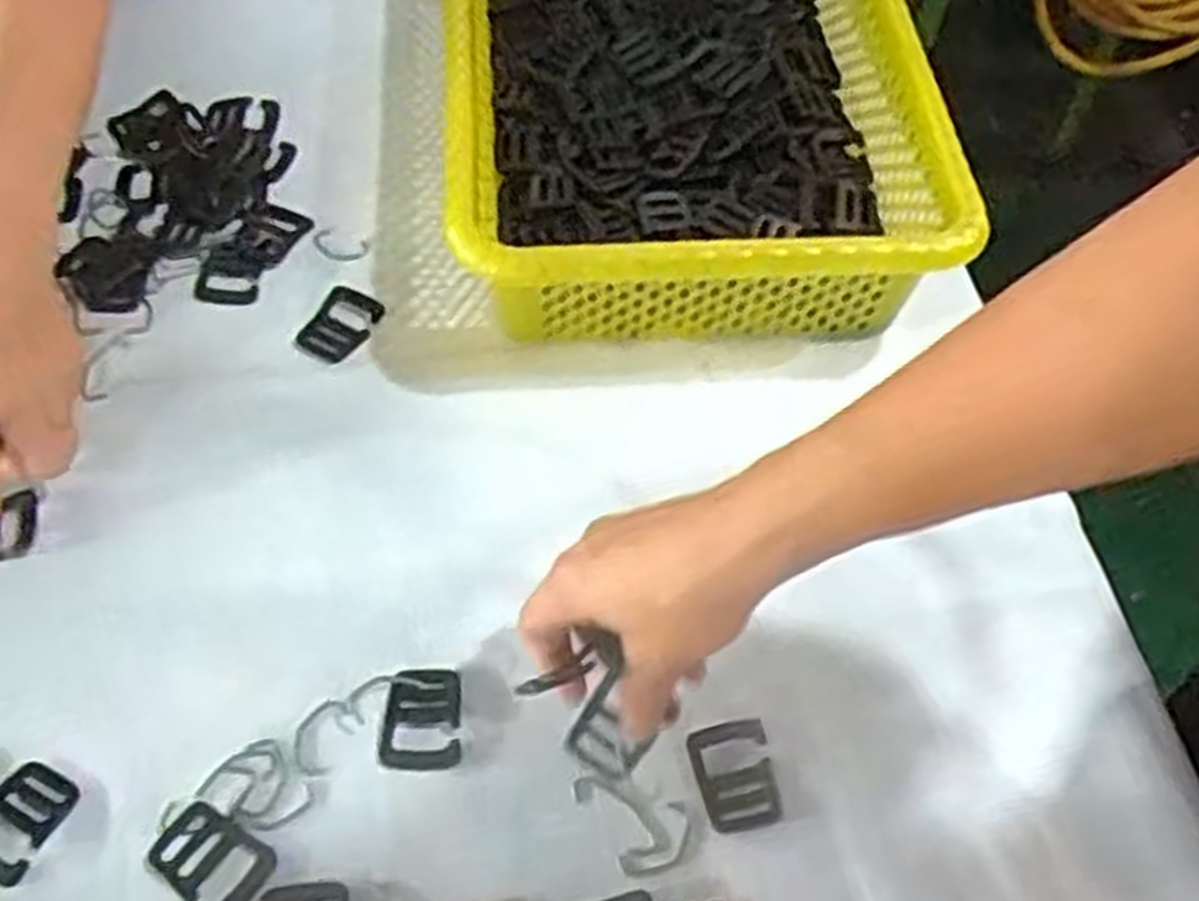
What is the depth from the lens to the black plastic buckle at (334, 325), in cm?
59.6
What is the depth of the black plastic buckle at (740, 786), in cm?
46.7
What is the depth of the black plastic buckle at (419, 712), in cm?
47.4
